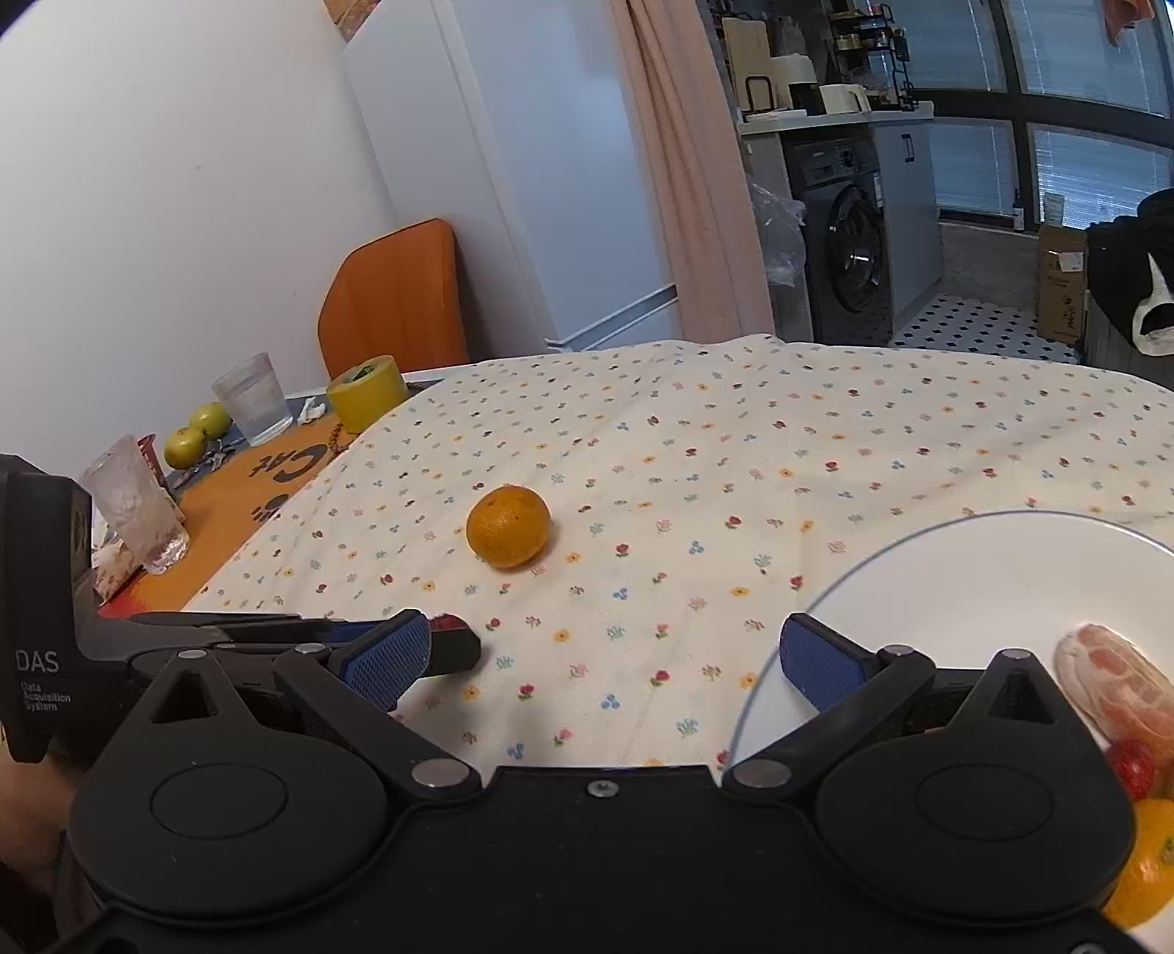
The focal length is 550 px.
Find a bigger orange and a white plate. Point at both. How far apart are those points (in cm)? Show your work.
Bigger orange: at (507, 528), depth ≈ 26.7 cm
White plate: at (963, 591), depth ≈ 16.5 cm
Gap across the image ≈ 17.9 cm
Depth gap = 26.7 − 16.5 = 10.2 cm
Total distance = √(gap across the image² + depth gap²) = √(17.9² + 10.2²) = 20.6 cm
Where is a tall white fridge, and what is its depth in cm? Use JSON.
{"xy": [499, 117], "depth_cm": 78.4}
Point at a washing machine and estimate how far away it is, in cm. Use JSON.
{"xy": [833, 170], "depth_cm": 136.1}
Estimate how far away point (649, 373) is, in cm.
42.6
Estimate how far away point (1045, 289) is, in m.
1.543
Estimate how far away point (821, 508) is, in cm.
25.3
